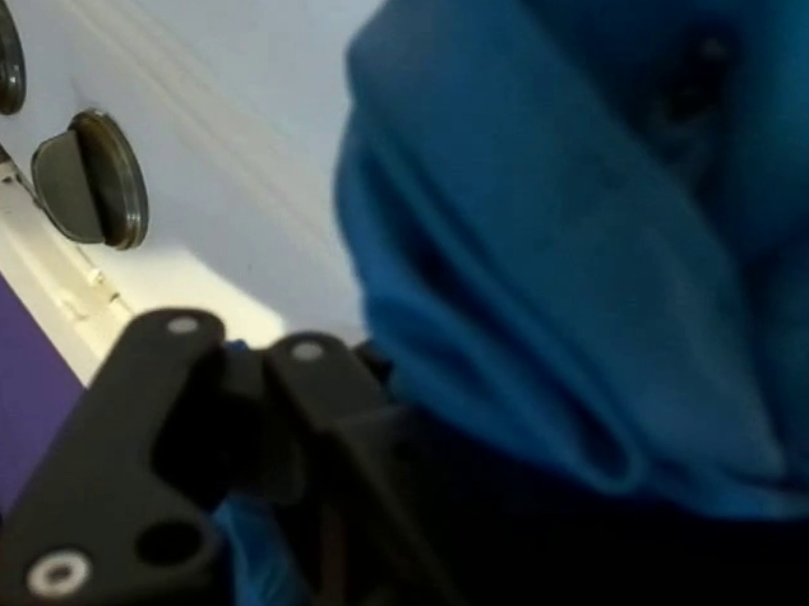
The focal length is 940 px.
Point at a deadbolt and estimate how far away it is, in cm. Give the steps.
Position in the image: (88, 174)
Opposite edges: (66, 131), (115, 247)
Size in the image = sqrt((115 - 66)**2 + (247 - 131)**2) = 126 px
Physical size ~ 5.5 cm
Distance from the camera = focal length * physical size / size in the image = 940 * 5.5 / 126 = 41.0 cm
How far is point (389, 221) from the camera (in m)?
0.11
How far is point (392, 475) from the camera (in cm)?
10.1
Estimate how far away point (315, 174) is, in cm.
32.0
